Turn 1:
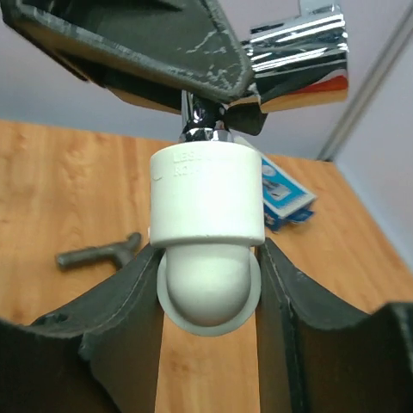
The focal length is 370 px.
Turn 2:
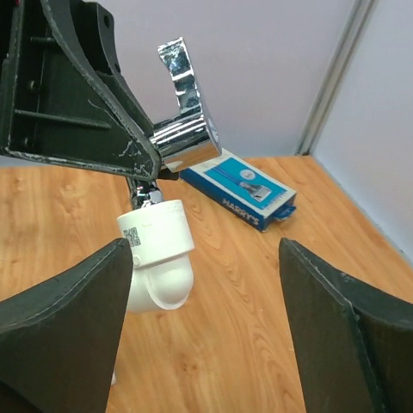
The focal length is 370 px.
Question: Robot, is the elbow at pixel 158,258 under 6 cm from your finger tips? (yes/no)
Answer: Yes.

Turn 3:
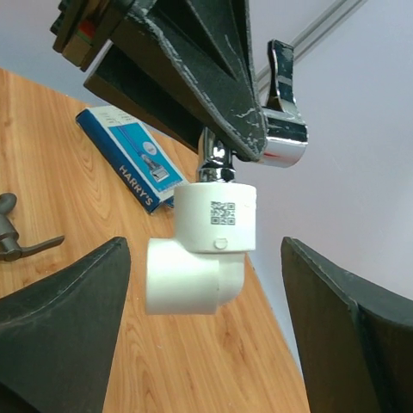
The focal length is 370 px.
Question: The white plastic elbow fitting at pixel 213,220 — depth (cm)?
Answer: 15.2 cm.

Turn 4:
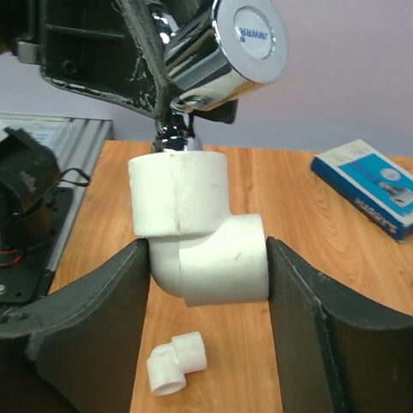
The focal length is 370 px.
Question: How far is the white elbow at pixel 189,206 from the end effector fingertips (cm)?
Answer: 3.0 cm.

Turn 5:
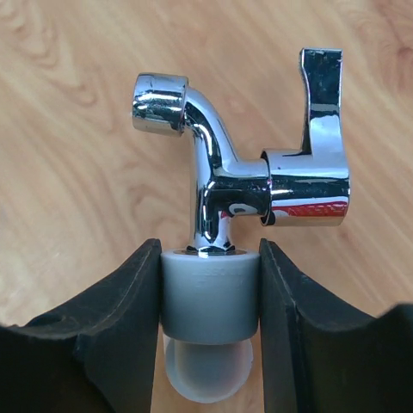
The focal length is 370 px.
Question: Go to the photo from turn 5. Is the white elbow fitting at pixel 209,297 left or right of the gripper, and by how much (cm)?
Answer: Right by 0.6 cm.

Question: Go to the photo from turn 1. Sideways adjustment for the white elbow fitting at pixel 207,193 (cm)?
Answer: Right by 0.6 cm.

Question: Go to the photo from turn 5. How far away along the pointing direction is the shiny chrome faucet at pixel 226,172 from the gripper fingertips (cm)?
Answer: 0.8 cm.

